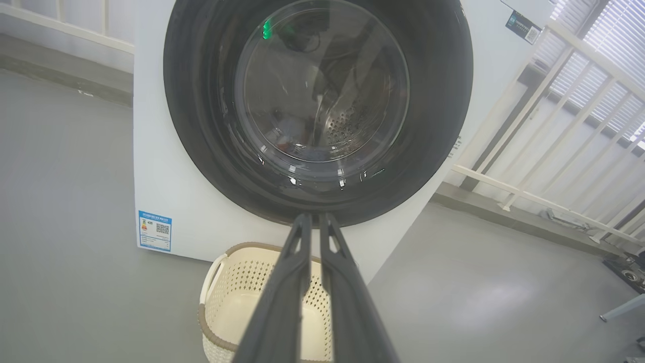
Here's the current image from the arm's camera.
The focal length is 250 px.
### Quick one: is the small blue label at (155,225) under 20 centimetres wide?
[a] No [b] Yes
[b] Yes

### Estimate the camera's range to the basket.
[a] 483.1 centimetres [b] 52.3 centimetres [c] 230.3 centimetres [d] 109.8 centimetres
[b] 52.3 centimetres

### What is the true 3D distance from the small blue label at (155,225) to the white railing at (552,198)?
[a] 366.8 centimetres [b] 133.8 centimetres [c] 221.5 centimetres
[c] 221.5 centimetres

### Which object has the greater depth, the small blue label at (155,225) or the white railing at (552,198)?
[a] the small blue label [b] the white railing
[b] the white railing

